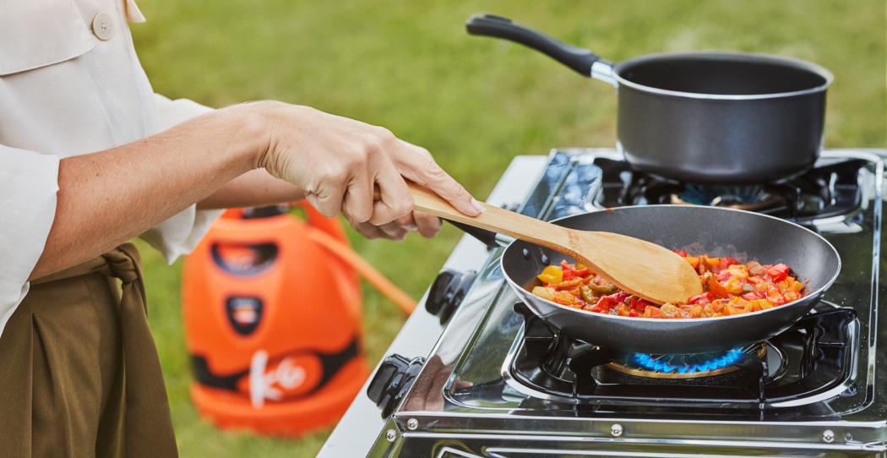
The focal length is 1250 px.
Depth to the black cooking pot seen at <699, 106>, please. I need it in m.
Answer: ~1.029 m
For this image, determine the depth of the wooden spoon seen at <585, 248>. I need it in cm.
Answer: ~91.2 cm
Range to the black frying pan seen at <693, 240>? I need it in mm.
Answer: ~989 mm
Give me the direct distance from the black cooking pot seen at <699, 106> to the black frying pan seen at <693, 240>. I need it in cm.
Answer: ~11.7 cm
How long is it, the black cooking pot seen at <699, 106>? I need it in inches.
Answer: ~12.3 in
